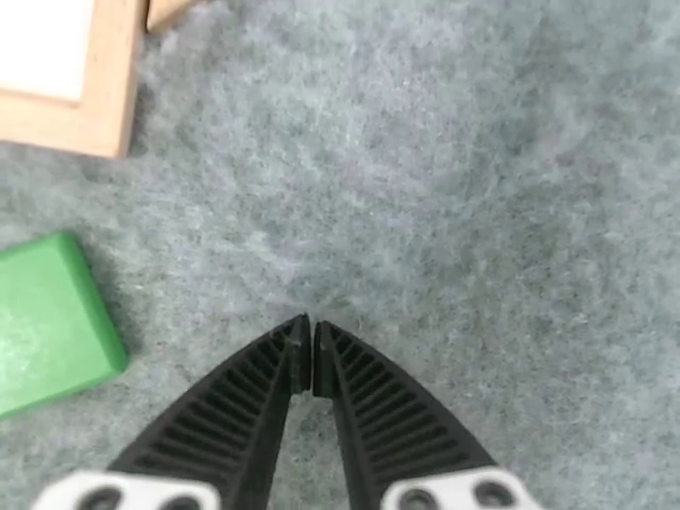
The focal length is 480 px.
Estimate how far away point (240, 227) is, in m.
0.120
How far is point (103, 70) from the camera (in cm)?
10.4
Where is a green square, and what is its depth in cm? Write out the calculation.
Position in the image: (60, 344)
Opposite edges: (17, 247), (66, 394)
Size in pixels = sqrt((66 - 17)**2 + (394 - 247)**2) = 155 px
True size ~ 3.5 cm
Depth = focal length * true size / size in pixels = 480 * 3.5 / 155 = 10.8 cm
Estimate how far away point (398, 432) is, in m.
0.089
